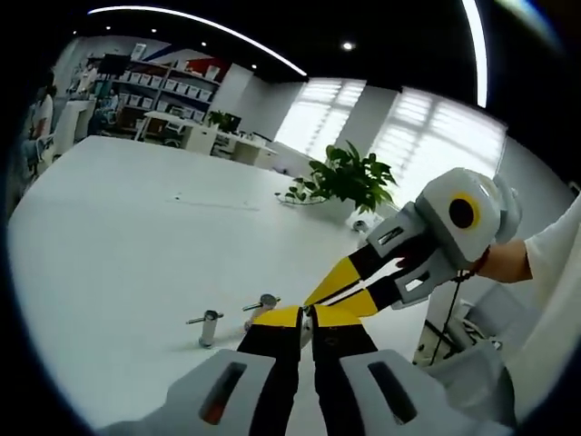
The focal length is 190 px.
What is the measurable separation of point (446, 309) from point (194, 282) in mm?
2495

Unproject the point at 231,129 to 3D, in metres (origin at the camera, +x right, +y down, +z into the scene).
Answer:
(-1.336, -1.720, 3.126)

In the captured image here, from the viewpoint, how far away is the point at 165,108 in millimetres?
3125

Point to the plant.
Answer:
(349, 177)

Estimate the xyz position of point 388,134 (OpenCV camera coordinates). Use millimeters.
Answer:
(1211, -1222, 2328)

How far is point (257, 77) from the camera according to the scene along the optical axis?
4180 millimetres

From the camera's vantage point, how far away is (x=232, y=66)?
3614mm

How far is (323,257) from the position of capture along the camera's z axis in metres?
0.506

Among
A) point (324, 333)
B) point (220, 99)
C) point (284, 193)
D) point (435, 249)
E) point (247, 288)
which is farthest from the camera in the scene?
point (220, 99)

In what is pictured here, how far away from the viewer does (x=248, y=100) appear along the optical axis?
441.8cm

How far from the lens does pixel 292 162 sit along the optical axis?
3.575 metres

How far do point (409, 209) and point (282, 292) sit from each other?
9.64 inches

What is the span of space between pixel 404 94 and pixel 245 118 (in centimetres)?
416.8

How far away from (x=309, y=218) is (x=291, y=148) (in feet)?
10.685

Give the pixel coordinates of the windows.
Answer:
[436,137]

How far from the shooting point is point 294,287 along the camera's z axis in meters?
0.340

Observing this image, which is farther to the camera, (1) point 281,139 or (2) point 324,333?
(1) point 281,139

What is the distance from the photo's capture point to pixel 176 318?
0.171 meters

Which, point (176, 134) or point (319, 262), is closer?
point (319, 262)
